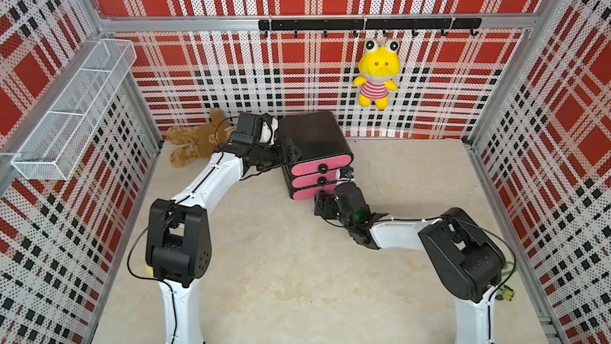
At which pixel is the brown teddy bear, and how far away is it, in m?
(192, 143), 1.148 m
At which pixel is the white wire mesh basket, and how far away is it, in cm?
(82, 101), 80.3 cm
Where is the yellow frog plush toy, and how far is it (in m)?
(378, 63), 0.937 m
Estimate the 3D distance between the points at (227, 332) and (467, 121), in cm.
105.3
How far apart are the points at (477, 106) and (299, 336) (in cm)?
94.7
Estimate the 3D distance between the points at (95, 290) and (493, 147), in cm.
133.1
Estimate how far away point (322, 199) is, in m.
0.92
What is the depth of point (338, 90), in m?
1.13
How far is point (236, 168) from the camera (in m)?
0.68
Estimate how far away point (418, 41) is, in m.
0.99
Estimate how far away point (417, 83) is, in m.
1.11
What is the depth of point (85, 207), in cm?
87.7
